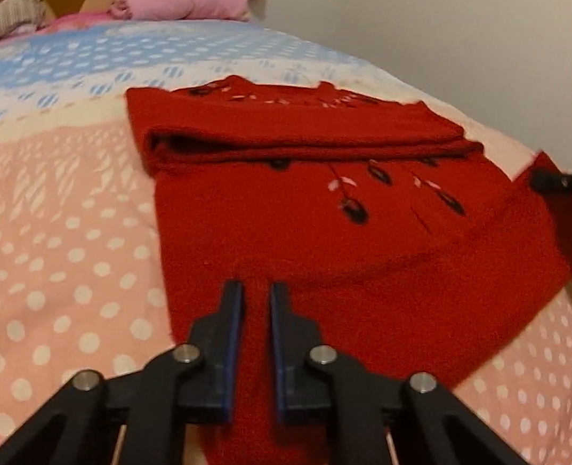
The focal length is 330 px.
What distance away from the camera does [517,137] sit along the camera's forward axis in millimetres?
1136

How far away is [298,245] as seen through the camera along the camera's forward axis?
179mm

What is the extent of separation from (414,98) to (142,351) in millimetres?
612

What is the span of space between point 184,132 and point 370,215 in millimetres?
145

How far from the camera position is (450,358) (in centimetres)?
13.7

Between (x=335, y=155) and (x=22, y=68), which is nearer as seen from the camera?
(x=335, y=155)

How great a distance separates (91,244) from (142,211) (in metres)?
0.040

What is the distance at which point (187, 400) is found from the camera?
0.066m

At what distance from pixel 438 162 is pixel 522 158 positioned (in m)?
0.308

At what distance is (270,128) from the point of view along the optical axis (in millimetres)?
265

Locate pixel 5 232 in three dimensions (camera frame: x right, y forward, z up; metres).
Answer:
(-0.177, 0.152, -0.004)

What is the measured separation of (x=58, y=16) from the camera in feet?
3.349

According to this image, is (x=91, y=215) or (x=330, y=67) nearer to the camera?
(x=91, y=215)

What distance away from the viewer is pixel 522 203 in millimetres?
257

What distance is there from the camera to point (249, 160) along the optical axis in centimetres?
24.5

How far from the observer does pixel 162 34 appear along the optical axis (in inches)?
28.36

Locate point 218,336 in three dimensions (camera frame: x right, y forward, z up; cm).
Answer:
(-1.8, 8.8, -3.0)

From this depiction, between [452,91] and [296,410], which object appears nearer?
[296,410]

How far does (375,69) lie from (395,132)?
0.509 meters

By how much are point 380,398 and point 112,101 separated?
38.9 cm

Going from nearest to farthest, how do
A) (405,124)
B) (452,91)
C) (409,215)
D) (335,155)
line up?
(409,215) → (335,155) → (405,124) → (452,91)

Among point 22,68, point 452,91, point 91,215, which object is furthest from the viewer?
point 452,91

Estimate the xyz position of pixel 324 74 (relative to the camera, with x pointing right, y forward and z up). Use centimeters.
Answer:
(7.0, 51.0, 26.6)
